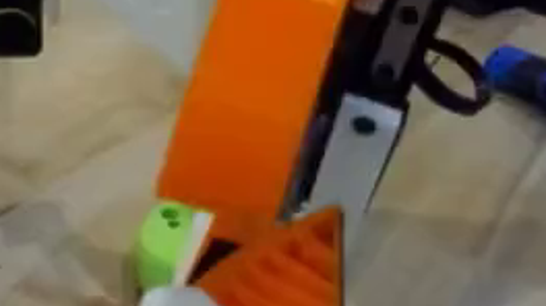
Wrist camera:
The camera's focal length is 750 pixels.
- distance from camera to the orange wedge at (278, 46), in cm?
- 11.3 cm
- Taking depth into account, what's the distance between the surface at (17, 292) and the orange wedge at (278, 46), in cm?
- 29.8 cm
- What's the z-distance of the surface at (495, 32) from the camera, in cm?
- 75.5 cm
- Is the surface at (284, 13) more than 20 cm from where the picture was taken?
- no
